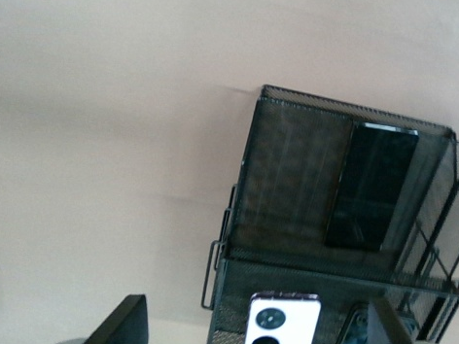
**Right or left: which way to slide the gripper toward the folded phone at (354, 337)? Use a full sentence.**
From the hand's current position, the folded phone at (354, 337) is to the right.

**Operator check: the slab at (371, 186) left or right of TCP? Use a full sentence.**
Compared with the jaws, the slab at (371, 186) is off to the right.

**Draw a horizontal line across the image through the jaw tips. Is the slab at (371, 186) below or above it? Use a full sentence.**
In the image, the slab at (371, 186) is above the jaw tips.

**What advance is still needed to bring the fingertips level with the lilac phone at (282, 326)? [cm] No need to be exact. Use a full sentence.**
The approach depth from the fingertips to the lilac phone at (282, 326) is about 22 cm.

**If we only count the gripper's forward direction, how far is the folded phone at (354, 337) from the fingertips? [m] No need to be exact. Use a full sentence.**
The folded phone at (354, 337) lies ahead of the gripper tips, along the gripper axis, by 0.24 m.

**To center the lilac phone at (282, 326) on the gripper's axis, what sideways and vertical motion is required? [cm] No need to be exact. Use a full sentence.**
In the gripper's frame, pointing the fingers straight at the lilac phone at (282, 326) calls for a shift of 1 cm to the right and 13 cm down.

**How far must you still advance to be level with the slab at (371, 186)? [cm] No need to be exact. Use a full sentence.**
In the pointing direction, the distance still to close between the jaws and the slab at (371, 186) is 30 cm.

